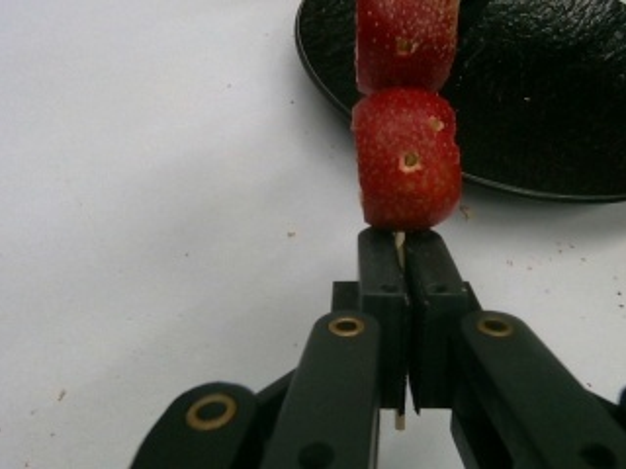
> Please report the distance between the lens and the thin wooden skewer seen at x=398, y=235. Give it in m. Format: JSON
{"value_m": 0.094}
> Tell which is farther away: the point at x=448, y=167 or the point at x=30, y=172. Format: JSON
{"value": "point at x=30, y=172"}
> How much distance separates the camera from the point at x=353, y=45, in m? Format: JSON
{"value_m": 0.209}
